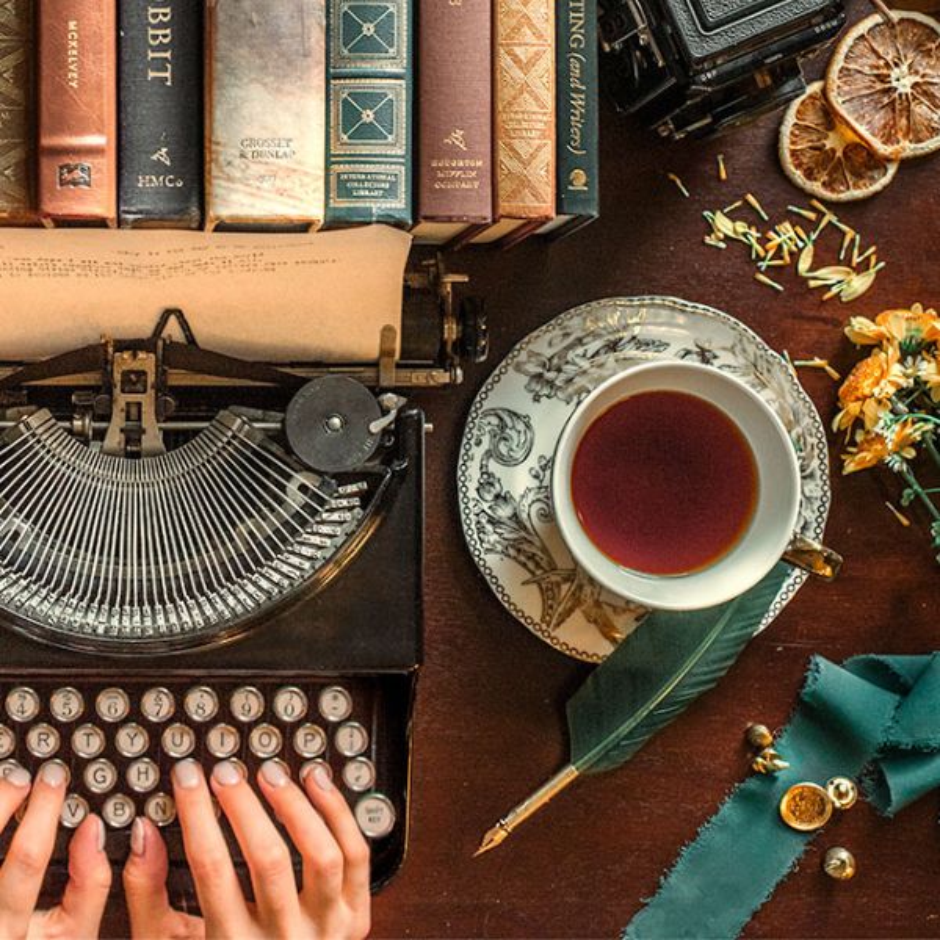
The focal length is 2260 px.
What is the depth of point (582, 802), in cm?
93.5
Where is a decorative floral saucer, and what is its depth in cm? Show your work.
Position in the image: (539, 423)
Endpoints: (480, 567), (740, 323)
Size in the image = √((740 − 480)² + (567 − 323)²) = 357 px
Real size ≈ 14.4 cm
Depth = focal length × real size / size in the image = 2260 × 14.4 / 357 = 91.2 cm
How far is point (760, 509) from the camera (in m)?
0.89
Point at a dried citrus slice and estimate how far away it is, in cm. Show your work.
Position in the image: (829, 152)
Endpoints: (787, 112), (873, 195)
Size in the image = √((873 − 787)² + (195 − 112)²) = 120 px
Real size ≈ 4.9 cm
Depth = focal length × real size / size in the image = 2260 × 4.9 / 120 = 92.3 cm
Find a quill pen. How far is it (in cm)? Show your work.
Position in the image: (647, 688)
Endpoints: (475, 854), (782, 563)
Size in the image = √((782 − 475)² + (854 − 563)²) = 423 px
Real size ≈ 17.1 cm
Depth = focal length × real size / size in the image = 2260 × 17.1 / 423 = 91.4 cm
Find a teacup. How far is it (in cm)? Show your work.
Position in the image: (762, 502)
Endpoints: (564, 426), (834, 571)
Size in the image = √((834 − 564)² + (571 − 426)²) = 306 px
Real size ≈ 11.9 cm
Depth = focal length × real size / size in the image = 2260 × 11.9 / 306 = 87.9 cm
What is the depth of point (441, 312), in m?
0.86
